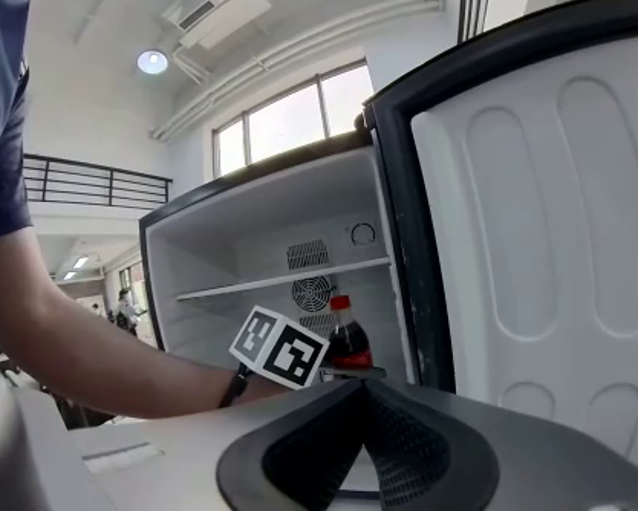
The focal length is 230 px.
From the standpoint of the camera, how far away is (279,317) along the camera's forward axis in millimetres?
242

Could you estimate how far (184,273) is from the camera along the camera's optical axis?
395 mm

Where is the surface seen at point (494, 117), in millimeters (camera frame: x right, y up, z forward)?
(102, 87, 103)

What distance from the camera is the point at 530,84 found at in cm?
8.1

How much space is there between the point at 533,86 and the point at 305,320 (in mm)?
480

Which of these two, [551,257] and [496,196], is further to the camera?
[496,196]

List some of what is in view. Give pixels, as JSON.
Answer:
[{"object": "open door", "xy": [637, 218]}]

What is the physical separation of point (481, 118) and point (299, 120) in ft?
14.371

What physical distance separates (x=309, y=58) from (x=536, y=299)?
4645 mm

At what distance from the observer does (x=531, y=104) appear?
0.276ft

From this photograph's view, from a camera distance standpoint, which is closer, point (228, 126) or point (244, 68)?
point (244, 68)

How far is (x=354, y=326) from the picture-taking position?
32.7cm

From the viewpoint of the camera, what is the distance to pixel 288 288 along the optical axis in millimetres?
483

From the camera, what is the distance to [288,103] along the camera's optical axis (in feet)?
12.810

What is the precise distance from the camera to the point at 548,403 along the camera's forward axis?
0.084 meters

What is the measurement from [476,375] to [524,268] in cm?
7.9

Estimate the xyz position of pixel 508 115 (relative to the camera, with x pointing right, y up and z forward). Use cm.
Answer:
(10.7, 8.6, 9.6)

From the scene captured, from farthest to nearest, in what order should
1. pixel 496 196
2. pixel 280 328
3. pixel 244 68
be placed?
pixel 244 68, pixel 280 328, pixel 496 196
